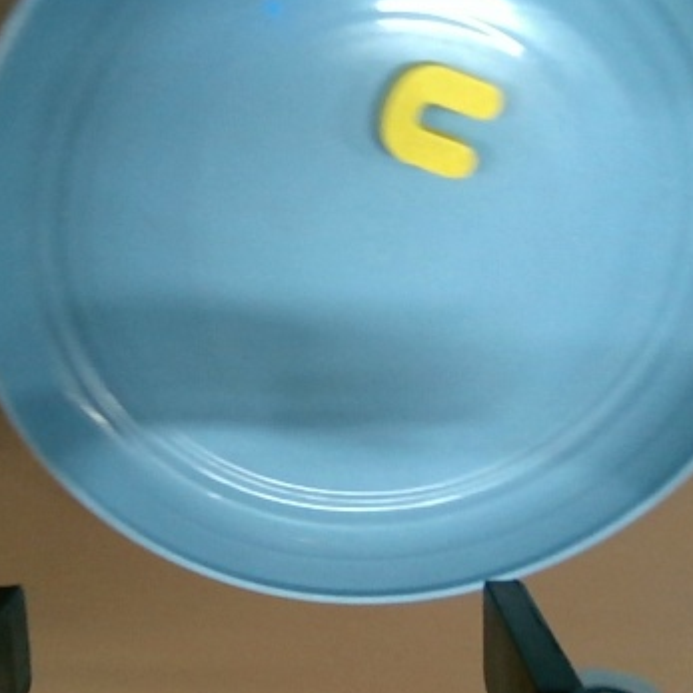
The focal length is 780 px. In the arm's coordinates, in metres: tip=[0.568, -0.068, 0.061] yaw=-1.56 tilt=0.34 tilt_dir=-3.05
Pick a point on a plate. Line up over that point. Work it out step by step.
Plate: at (390, 206)
Spot straight below the gripper: (261, 430)
Error right in the picture ~ 0.034 m
Error up in the picture ~ 0.065 m
Picture right, in the arm's axes = (cos(yaw), sin(yaw)) = (cos(-1.56), sin(-1.56)) = (0.011, -1.000)
Picture up, in the arm's axes = (-sin(yaw), cos(yaw)) = (1.000, 0.011)
Move = error right * picture right + error up * picture up = 0.034 * (0.011, -1.000) + 0.065 * (1.000, 0.011) = (0.065, -0.033) m
New position = tip + move = (0.568, -0.068) + (0.065, -0.033) = (0.633, -0.101) m
Length of the move = sqrt(0.065**2 + (-0.033)**2) = 0.073 m
Lined up to begin with (within 0.02 m)? 0.073 >= 0.02, so no
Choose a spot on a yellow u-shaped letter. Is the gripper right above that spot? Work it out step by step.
Yellow u-shaped letter: at (426, 86)
Spot straight below the gripper: (261, 430)
Error right in the picture ~ 0.039 m
Error up in the picture ~ 0.095 m
Picture right, in the arm's axes = (cos(yaw), sin(yaw)) = (cos(-1.56), sin(-1.56)) = (0.011, -1.000)
Picture up, in the arm's axes = (-sin(yaw), cos(yaw)) = (1.000, 0.011)
Move = error right * picture right + error up * picture up = 0.039 * (0.011, -1.000) + 0.095 * (1.000, 0.011) = (0.095, -0.038) m
New position = tip + move = (0.568, -0.068) + (0.095, -0.038) = (0.663, -0.106) m
Length of the move = sqrt(0.095**2 + (-0.038)**2) = 0.102 m
Lined up (within 0.02 m)? 0.102 >= 0.02, so no
